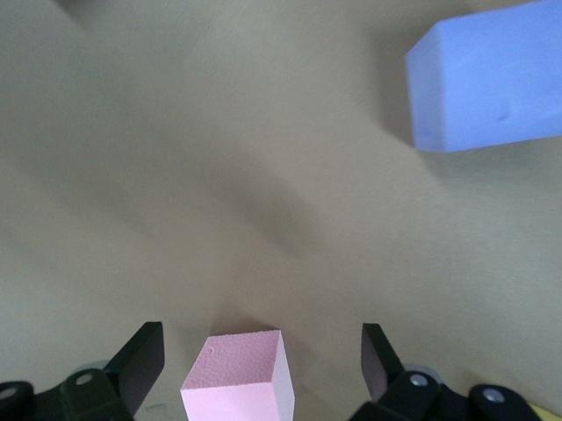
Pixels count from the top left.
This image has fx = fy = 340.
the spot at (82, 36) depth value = 9.0 inches
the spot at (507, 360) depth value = 9.7 inches
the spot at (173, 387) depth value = 11.2 inches
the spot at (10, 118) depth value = 9.7 inches
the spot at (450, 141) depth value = 6.5 inches
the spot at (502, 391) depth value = 3.8 inches
